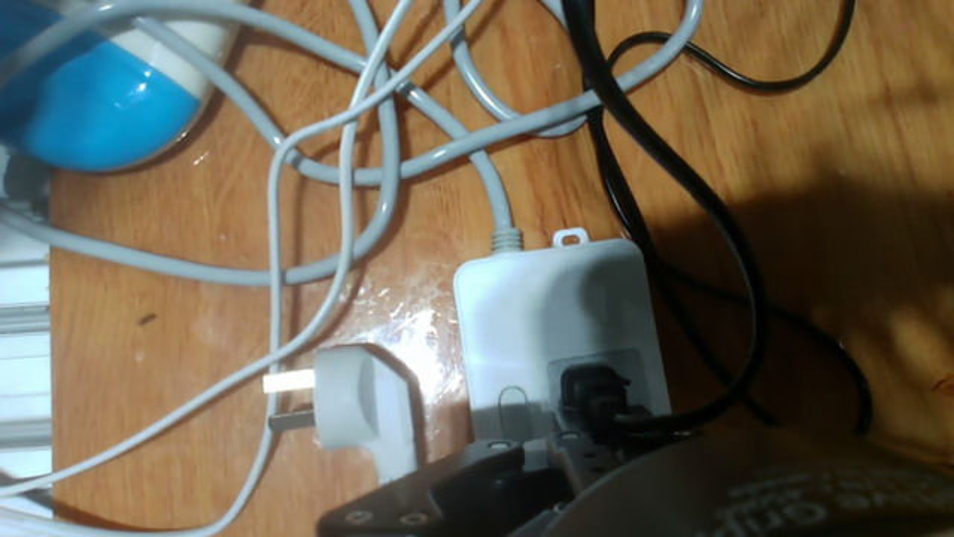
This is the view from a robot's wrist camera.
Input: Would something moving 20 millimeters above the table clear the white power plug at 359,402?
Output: No.
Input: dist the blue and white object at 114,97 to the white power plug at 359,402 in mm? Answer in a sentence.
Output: They're about 145 millimeters apart.
